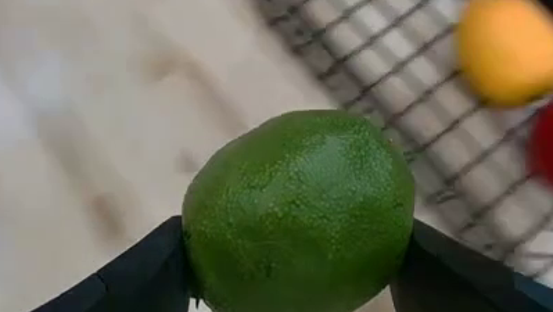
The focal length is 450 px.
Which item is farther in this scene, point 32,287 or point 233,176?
point 32,287

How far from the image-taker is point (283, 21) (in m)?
0.34

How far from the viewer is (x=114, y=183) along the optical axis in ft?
1.02

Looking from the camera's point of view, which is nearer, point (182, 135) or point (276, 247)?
point (276, 247)

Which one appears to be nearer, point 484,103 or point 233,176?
point 233,176

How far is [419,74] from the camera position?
0.33 metres

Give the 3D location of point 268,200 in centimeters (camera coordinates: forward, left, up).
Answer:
(8.3, 0.2, -0.8)

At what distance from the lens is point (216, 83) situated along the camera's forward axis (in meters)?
0.33

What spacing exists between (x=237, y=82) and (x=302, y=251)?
10.30 inches

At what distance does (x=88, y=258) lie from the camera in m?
0.30

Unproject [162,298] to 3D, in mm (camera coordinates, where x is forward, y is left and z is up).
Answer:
(75, 19, -24)

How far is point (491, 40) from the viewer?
0.28m

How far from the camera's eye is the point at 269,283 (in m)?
0.09

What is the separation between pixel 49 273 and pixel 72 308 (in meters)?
0.27

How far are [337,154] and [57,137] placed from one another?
0.29 metres

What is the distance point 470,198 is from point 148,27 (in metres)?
0.27

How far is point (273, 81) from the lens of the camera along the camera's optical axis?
33.2 cm

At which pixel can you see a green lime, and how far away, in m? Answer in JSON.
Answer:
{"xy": [300, 218], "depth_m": 0.082}
